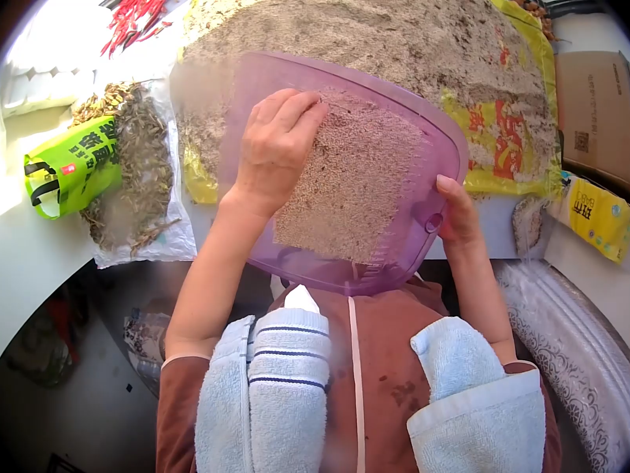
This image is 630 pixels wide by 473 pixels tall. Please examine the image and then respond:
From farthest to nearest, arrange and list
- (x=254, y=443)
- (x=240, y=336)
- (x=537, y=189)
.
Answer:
(x=537, y=189)
(x=240, y=336)
(x=254, y=443)

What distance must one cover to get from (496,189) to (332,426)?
0.610 meters

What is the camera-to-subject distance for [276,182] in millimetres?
214

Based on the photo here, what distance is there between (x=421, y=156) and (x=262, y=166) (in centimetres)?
17.9

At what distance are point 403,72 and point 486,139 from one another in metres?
0.253

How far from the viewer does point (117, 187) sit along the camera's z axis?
19.01 inches

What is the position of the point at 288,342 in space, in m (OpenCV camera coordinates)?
(-0.021, 0.080, 0.172)

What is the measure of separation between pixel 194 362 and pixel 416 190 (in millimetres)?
317

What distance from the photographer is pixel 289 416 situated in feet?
0.403

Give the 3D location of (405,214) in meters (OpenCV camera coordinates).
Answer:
(0.110, -0.028, 0.283)

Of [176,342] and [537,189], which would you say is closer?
[176,342]

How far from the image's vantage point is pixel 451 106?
1.353 ft

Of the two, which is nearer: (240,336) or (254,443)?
(254,443)

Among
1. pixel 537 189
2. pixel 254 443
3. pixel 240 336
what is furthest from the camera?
pixel 537 189

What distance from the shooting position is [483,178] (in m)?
0.466

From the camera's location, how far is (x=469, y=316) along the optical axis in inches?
10.68

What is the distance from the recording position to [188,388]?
0.590 ft

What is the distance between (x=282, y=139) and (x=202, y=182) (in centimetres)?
35.2

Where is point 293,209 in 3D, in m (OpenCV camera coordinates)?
(-0.028, -0.034, 0.307)

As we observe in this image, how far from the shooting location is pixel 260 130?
0.198 meters

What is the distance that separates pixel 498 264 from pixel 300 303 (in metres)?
0.727

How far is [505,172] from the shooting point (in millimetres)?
456
